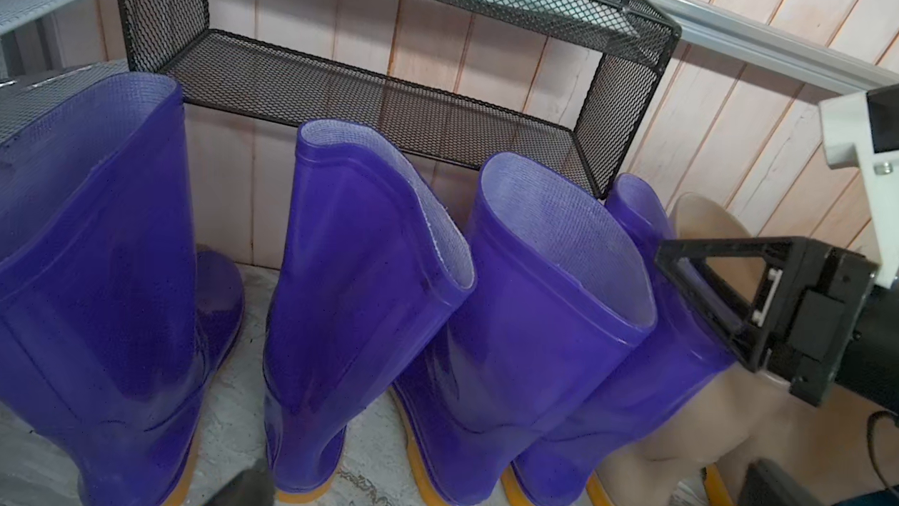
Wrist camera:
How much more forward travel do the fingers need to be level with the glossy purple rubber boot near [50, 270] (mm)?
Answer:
The forward distance from the fingertips along the approach axis to the glossy purple rubber boot near [50, 270] is 100 millimeters.
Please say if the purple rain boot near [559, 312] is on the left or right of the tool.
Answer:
The lateral correction needed for the purple rain boot near [559, 312] is to the right.
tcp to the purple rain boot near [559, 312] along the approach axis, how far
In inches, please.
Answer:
Measured along the approach axis, the fingertips are short of the purple rain boot near [559, 312] by 6.2 inches.
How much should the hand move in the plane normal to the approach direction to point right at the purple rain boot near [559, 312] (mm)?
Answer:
In the tool frame, pointing the fingers straight at the purple rain boot near [559, 312] calls for a shift of 30 millimeters right and 84 millimeters down.
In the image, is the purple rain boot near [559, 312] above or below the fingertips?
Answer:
In the image, the purple rain boot near [559, 312] is above the fingertips.
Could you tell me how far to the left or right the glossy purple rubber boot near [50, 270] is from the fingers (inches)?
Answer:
Seen from the wrist camera, the glossy purple rubber boot near [50, 270] is offset from the fingertips by 7.3 inches left.
